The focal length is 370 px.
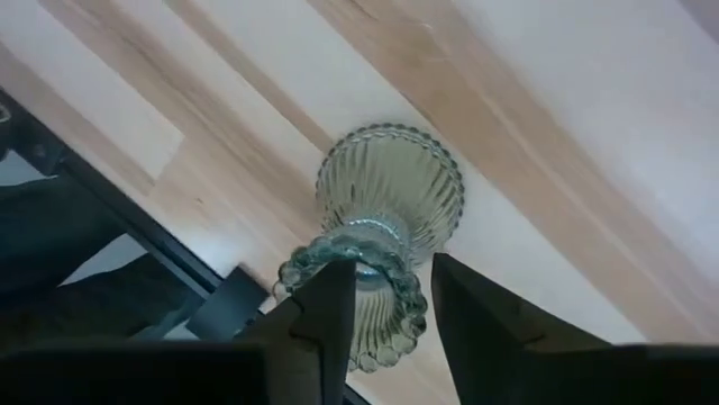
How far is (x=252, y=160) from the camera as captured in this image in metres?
0.185

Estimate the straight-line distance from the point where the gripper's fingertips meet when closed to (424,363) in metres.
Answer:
0.122

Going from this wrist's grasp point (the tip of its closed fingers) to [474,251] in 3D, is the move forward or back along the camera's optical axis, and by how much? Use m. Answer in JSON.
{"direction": "forward", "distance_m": 0.070}

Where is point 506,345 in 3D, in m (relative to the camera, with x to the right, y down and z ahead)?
(0.025, 0.024, 0.062)

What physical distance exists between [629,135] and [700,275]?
7.6 cm

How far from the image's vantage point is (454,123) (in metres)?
0.160

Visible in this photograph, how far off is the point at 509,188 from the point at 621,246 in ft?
0.193

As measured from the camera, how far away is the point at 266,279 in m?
0.209

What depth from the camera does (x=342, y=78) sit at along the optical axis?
16.2 centimetres

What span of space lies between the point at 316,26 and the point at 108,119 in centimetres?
12.4

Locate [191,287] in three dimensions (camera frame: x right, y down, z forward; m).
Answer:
(-0.102, 0.050, 0.220)

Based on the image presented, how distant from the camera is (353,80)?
16.2 cm

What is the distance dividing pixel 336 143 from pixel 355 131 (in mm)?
11

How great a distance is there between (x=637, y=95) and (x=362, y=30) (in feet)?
0.373

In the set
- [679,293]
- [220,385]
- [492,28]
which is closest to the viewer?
[220,385]

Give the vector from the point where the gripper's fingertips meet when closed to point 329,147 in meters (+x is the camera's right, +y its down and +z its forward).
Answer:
(-0.025, -0.045, 0.065)

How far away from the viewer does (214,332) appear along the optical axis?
22.0 centimetres

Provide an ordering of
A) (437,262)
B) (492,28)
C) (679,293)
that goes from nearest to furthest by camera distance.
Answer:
(437,262), (492,28), (679,293)

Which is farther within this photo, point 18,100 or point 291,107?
point 18,100

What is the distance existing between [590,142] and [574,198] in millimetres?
25

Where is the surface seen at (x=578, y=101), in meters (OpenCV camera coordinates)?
(0.089, -0.042, 0.149)

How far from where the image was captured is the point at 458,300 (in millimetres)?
82

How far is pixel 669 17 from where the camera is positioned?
13.4 centimetres

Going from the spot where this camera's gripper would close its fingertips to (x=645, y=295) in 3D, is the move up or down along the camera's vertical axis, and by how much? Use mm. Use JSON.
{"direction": "down", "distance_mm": 25}

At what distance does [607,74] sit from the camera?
0.143 metres

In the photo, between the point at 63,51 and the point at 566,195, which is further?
the point at 63,51

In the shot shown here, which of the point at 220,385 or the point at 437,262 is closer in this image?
the point at 220,385
